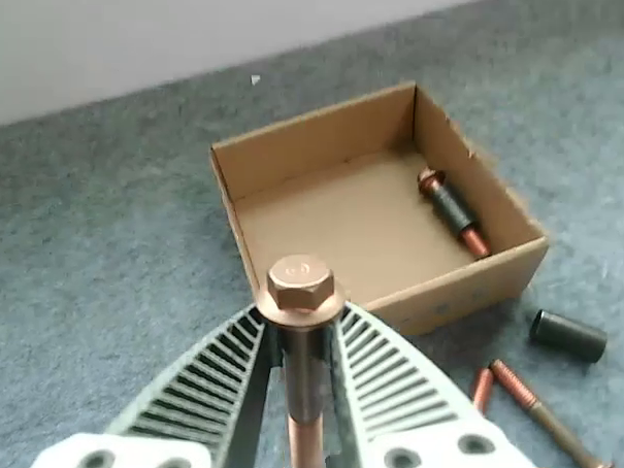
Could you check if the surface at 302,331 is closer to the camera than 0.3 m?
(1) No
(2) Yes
(2) Yes

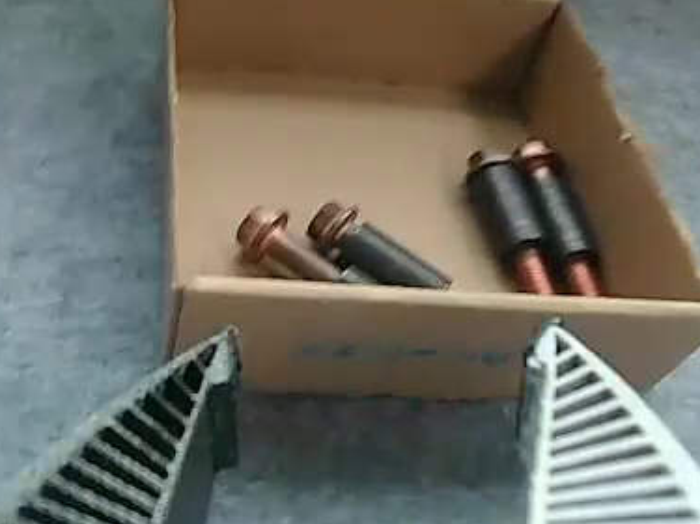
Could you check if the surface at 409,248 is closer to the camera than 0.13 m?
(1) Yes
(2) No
(2) No

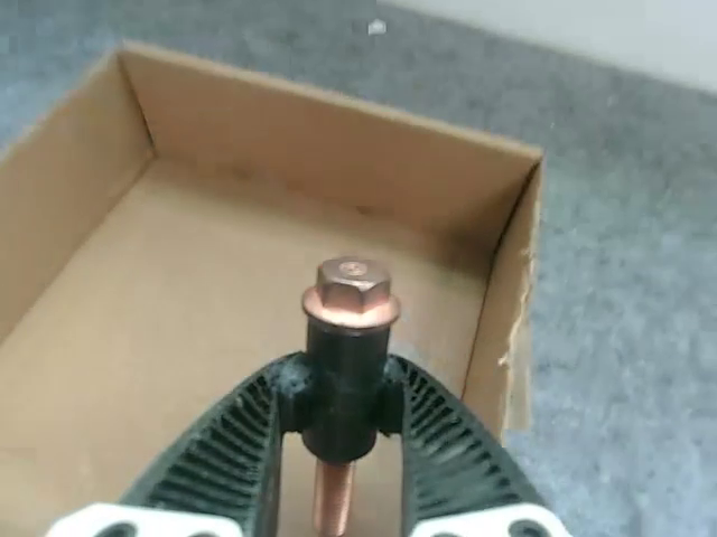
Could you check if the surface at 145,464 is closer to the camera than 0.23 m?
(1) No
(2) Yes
(2) Yes

